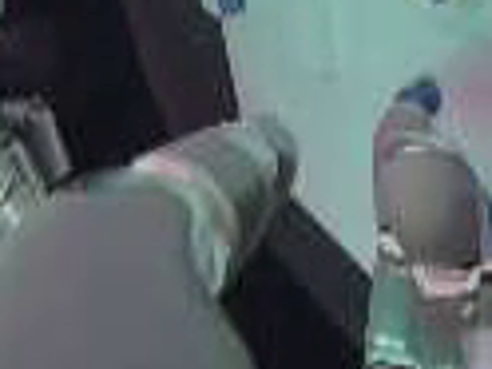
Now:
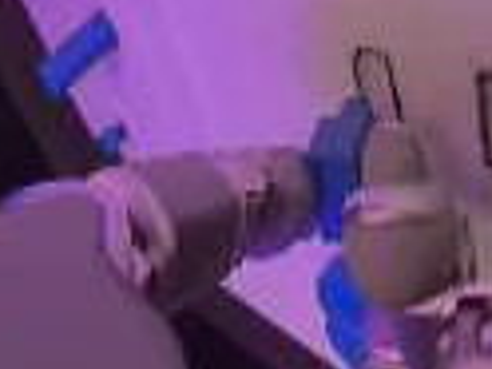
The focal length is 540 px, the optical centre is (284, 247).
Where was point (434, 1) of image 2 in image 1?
out of view
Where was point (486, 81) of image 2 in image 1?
out of view
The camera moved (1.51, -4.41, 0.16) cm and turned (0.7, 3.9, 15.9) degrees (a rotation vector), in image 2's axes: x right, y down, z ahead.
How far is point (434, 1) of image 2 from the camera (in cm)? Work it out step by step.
In image 1: out of view, so can't triangulate
Estimated depth ≈ 11.2 cm
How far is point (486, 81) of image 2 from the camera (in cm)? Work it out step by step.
In image 1: out of view, so can't triangulate
Estimated depth ≈ 11.2 cm
